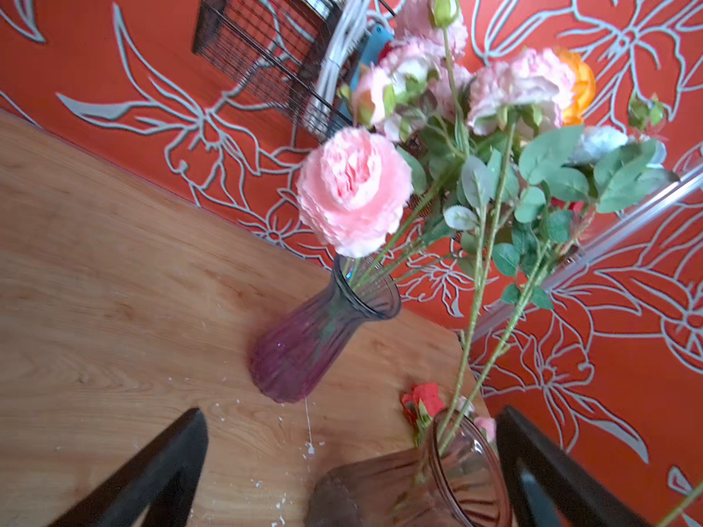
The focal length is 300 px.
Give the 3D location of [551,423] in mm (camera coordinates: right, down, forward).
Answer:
(487, 363, 734)

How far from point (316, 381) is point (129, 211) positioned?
38.4cm

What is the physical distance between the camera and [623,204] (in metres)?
0.28

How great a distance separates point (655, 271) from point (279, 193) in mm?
854

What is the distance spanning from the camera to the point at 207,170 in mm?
548

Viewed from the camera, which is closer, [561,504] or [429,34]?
[561,504]

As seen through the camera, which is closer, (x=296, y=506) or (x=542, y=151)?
(x=542, y=151)

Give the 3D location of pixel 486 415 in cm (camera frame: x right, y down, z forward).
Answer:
(34.5, 36.2, 76.9)

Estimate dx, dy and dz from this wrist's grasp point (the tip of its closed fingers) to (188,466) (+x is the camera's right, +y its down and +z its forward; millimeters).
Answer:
(-46, 7, -9)

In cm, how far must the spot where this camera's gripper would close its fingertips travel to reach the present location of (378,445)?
46.4

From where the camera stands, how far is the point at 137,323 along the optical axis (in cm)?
37.3

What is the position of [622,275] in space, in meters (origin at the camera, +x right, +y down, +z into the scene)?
(0.657, 0.027, 0.720)

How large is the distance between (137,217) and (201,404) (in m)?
0.29

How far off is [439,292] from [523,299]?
55.7 centimetres

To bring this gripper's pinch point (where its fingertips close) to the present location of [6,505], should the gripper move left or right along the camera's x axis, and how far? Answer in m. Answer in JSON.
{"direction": "left", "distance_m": 0.269}

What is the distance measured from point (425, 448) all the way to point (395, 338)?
444mm

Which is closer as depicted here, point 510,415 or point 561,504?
point 561,504

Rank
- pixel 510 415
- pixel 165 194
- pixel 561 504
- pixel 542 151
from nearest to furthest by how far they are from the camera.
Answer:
pixel 561 504 → pixel 510 415 → pixel 542 151 → pixel 165 194

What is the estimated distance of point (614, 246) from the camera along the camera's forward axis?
2.464ft

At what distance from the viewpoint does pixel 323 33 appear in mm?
377

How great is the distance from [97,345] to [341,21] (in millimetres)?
452

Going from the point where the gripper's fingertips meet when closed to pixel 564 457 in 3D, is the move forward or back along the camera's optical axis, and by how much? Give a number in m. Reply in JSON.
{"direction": "back", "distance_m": 0.023}

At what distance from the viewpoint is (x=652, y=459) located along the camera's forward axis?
0.58m

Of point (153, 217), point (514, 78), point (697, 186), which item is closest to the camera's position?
point (514, 78)

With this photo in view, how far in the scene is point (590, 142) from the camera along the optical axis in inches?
10.61

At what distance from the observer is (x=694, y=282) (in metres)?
0.62

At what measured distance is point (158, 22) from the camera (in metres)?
0.41
